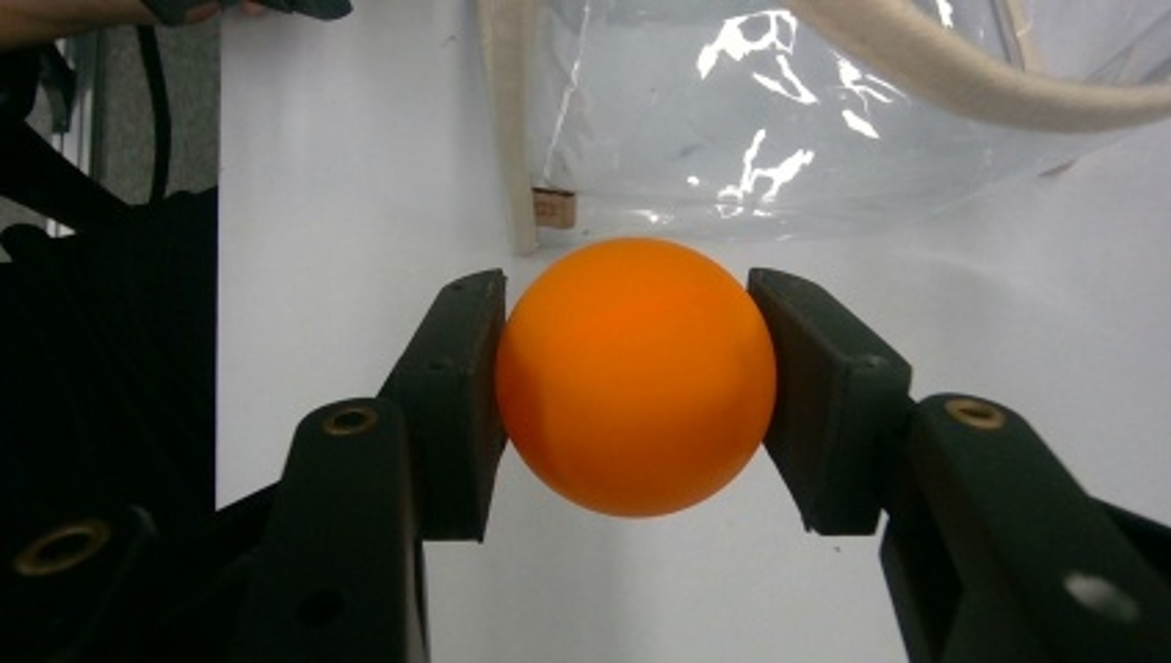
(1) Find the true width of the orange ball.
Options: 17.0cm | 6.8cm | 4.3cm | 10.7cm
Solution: 4.3cm
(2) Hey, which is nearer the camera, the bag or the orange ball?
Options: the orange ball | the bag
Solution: the orange ball
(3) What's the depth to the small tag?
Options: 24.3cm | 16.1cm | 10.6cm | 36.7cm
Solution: 24.3cm
